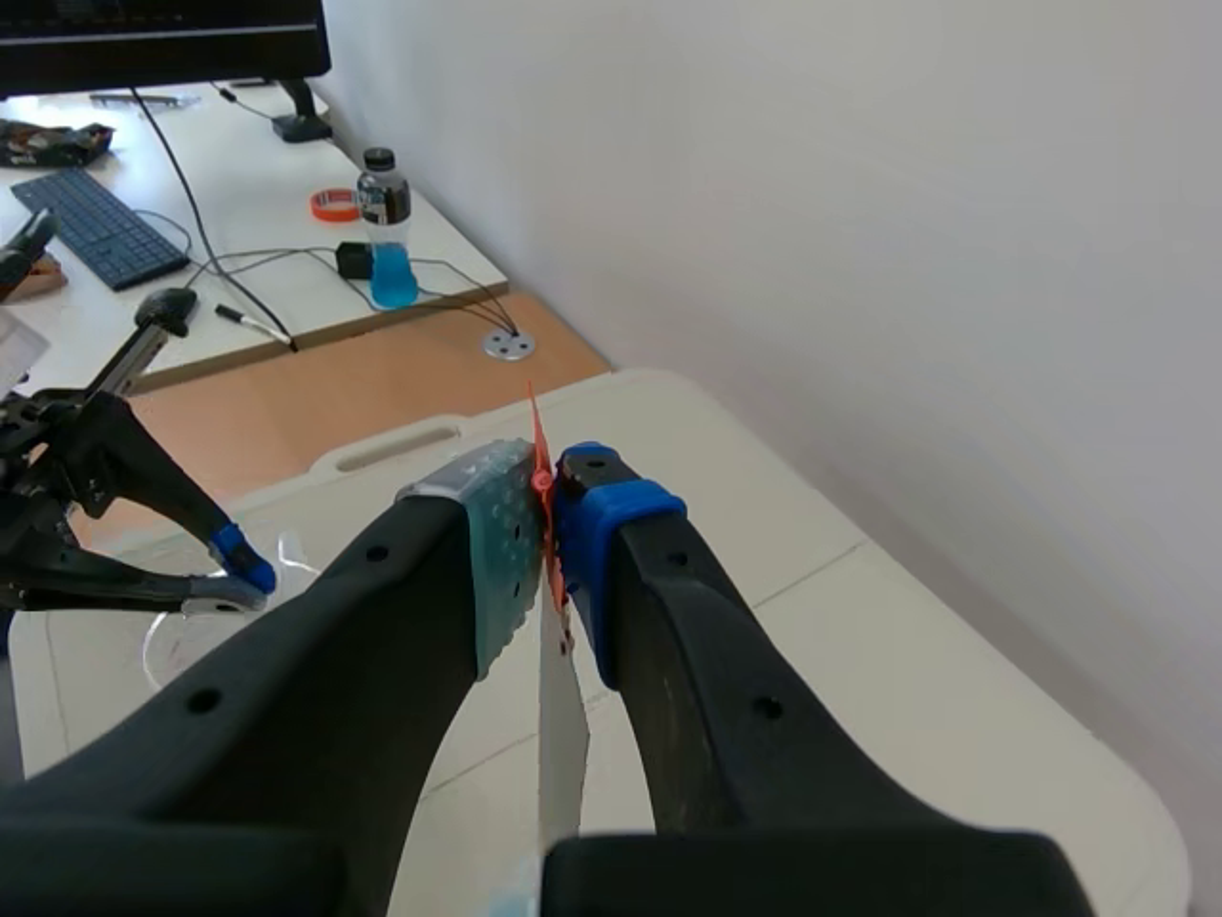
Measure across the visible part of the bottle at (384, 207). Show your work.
True span ≈ 22.8 cm
Edges: (379, 147), (394, 309)
Apparent span = √((394 - 379)² + (309 - 147)²) = 163 px
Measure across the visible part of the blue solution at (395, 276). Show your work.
True span ≈ 9.3 cm
Edges: (395, 243), (395, 308)
Apparent span = 308 - 243 = 65 px
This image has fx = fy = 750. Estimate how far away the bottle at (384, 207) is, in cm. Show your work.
Depth = focal length · true span / apparent span = 750 · 22.8 / 163 = 104.9 cm
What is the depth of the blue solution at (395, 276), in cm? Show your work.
Depth = focal length · true span / apparent span = 750 · 9.3 / 65 = 107.3 cm
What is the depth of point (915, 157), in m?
0.583
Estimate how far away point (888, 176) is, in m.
0.609
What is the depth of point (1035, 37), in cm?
48.6
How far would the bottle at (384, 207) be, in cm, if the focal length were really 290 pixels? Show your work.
Depth = focal length · true span / apparent span = 290 · 22.8 / 163 = 40.6 cm
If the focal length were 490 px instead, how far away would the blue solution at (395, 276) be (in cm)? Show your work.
Depth = focal length · true span / apparent span = 490 · 9.3 / 65 = 70.1 cm
